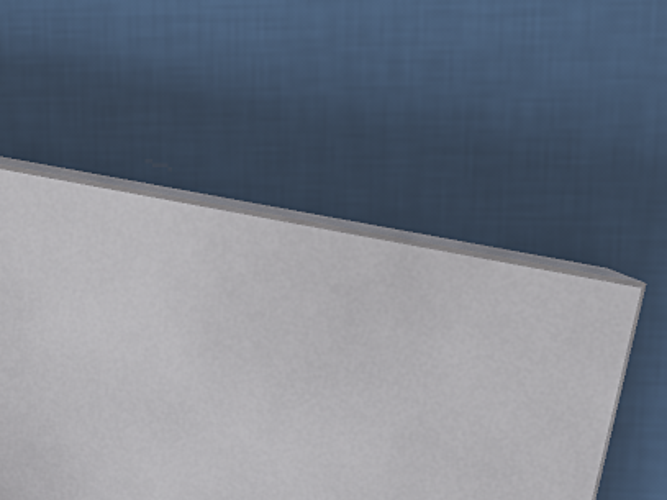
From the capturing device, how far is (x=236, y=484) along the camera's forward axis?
13.6 cm

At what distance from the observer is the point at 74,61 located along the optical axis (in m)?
0.157

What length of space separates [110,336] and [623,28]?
104 millimetres

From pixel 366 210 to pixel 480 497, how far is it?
5.5 centimetres

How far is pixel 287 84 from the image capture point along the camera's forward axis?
0.508ft

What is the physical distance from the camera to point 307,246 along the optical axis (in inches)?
5.20

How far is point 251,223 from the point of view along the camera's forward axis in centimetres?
13.2

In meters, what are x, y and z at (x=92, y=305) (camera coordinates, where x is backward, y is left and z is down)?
(-0.135, 0.040, 0.009)

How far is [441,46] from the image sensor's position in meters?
0.153

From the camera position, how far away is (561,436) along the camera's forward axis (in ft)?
0.433

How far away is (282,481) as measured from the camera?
0.135 m

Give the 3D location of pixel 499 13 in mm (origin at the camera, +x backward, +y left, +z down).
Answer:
(-151, -30, -42)

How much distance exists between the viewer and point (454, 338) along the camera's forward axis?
0.432 feet

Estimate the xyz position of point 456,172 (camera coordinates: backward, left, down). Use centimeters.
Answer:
(-15.4, -2.3, -1.4)
